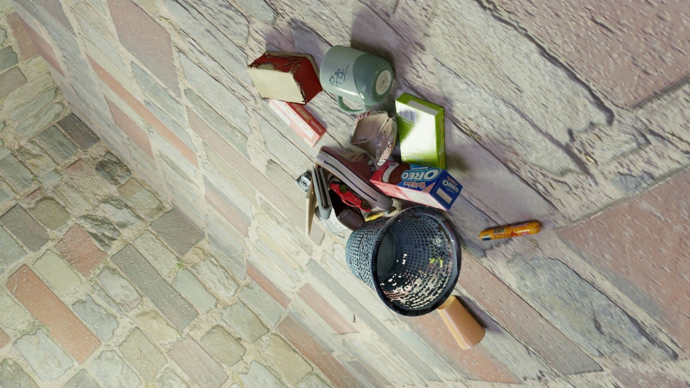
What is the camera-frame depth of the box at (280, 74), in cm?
104.0
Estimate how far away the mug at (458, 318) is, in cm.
127.3
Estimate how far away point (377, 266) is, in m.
1.279
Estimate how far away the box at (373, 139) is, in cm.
94.4
